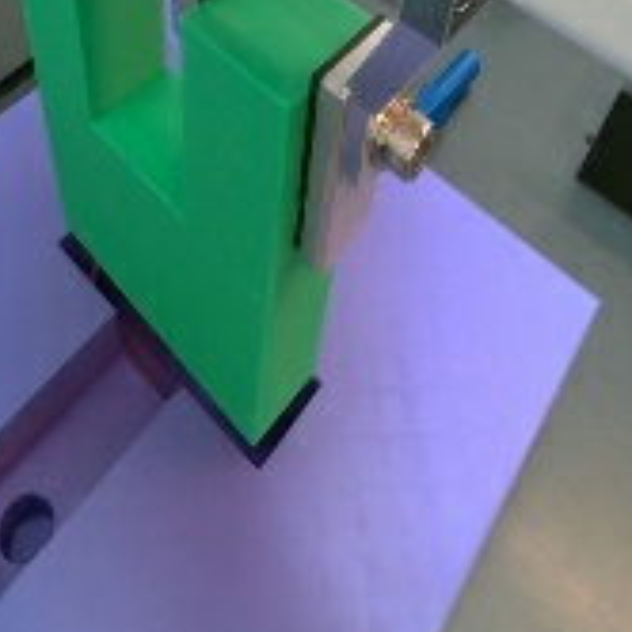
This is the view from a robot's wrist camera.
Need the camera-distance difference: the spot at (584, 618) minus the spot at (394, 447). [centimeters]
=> 4.1
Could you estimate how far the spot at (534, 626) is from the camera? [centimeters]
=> 24.0
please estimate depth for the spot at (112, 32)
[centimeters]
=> 16.2
